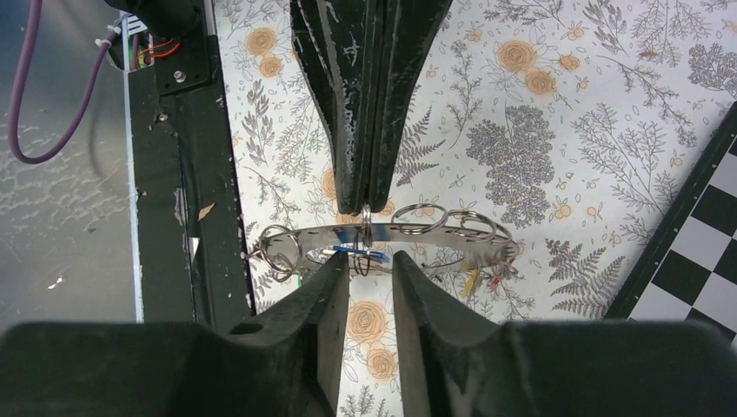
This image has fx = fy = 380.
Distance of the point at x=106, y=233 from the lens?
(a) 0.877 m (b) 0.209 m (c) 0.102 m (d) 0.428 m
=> (d)
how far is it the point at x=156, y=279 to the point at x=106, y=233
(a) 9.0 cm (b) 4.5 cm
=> (a)
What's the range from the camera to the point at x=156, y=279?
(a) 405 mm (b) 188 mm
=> (a)
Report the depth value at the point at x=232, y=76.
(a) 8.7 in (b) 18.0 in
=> (b)
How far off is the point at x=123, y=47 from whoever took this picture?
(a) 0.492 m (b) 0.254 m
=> (a)
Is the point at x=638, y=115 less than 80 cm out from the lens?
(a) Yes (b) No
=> (a)
